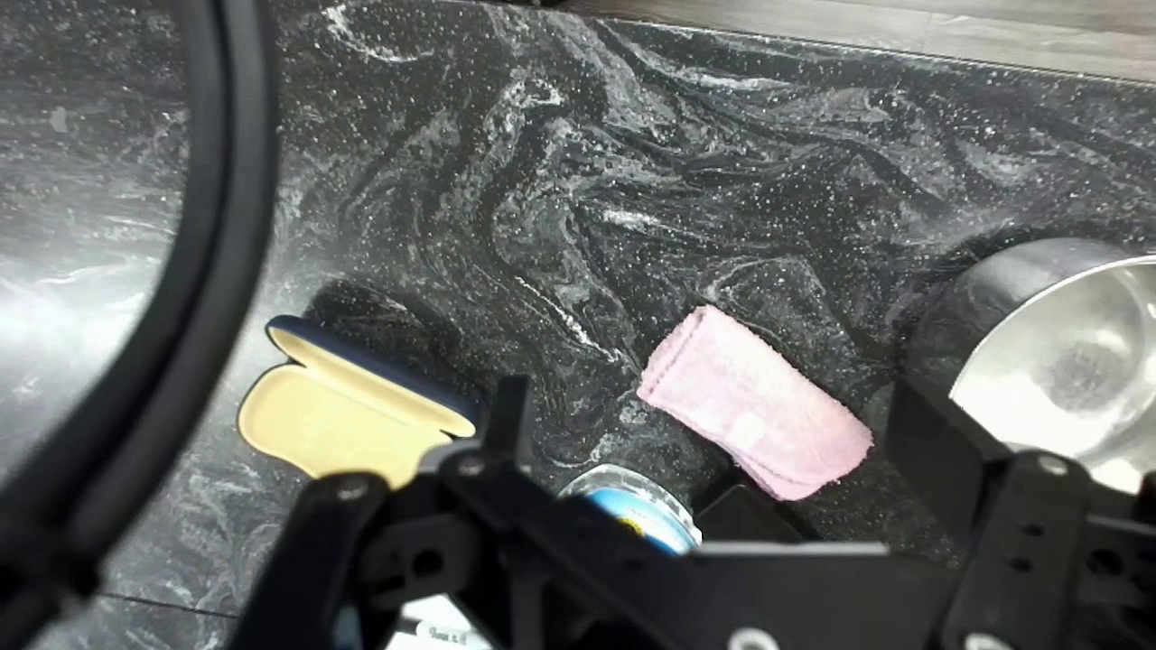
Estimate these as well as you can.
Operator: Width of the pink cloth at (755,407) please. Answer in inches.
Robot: 2.9 inches
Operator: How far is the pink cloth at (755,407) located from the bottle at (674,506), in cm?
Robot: 9.8 centimeters
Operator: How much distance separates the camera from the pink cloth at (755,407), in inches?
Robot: 17.2 inches
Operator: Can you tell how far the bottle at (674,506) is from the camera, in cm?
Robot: 47.5 centimeters
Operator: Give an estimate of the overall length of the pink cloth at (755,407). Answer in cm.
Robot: 15.2 centimeters
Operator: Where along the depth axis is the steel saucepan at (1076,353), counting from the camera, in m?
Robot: 0.423 meters
